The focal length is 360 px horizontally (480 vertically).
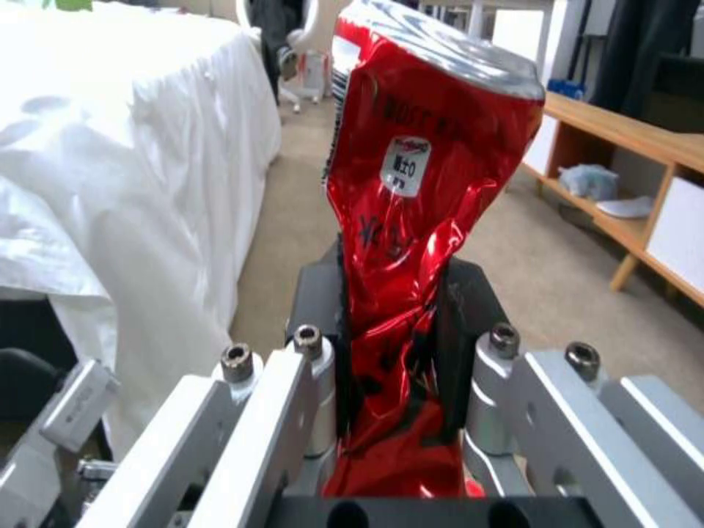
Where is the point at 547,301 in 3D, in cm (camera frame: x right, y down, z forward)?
(63.1, 8.8, 115.6)

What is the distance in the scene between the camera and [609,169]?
146.5 centimetres

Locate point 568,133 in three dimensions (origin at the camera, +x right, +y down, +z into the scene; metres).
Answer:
(0.890, -0.410, 1.465)

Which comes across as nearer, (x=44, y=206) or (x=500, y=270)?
(x=44, y=206)

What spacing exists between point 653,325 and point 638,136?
0.47 m

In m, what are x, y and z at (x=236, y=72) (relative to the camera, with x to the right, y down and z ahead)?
(-0.410, -0.511, 1.260)

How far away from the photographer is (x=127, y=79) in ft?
1.91

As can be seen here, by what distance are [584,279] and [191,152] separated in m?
1.29

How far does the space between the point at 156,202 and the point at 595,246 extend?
157.7 centimetres

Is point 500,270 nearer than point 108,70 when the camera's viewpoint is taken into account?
No

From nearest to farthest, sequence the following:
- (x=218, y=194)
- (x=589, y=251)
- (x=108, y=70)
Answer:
(x=108, y=70)
(x=218, y=194)
(x=589, y=251)

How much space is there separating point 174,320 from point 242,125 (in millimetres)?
870

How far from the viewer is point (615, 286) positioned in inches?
48.08

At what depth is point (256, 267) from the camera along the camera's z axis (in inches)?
46.65

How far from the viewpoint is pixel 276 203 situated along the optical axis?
1.54 m

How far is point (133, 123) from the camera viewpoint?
1.792ft

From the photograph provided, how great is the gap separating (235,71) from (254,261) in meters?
0.51

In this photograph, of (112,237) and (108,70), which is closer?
(112,237)

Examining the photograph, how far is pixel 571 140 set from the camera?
1476 mm

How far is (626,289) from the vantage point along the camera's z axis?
122.6 centimetres

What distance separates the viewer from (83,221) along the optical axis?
43.8 centimetres

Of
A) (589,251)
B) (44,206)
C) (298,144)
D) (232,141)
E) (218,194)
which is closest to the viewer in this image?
(44,206)

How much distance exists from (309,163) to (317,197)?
37.4cm
